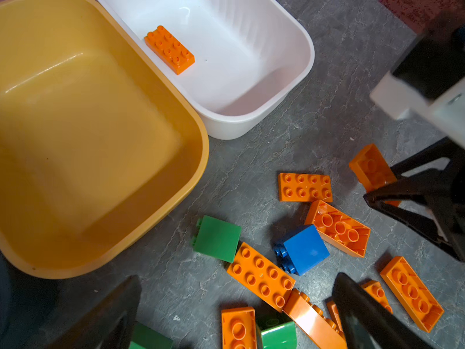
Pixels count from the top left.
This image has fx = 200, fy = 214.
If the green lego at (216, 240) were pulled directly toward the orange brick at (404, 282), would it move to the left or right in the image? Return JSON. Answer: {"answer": "right"}
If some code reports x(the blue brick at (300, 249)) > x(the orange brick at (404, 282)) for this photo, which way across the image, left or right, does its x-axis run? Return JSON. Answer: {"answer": "left"}
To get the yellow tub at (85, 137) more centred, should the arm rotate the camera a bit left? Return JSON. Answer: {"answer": "yes"}
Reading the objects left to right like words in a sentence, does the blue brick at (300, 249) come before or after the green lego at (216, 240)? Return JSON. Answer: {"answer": "after"}
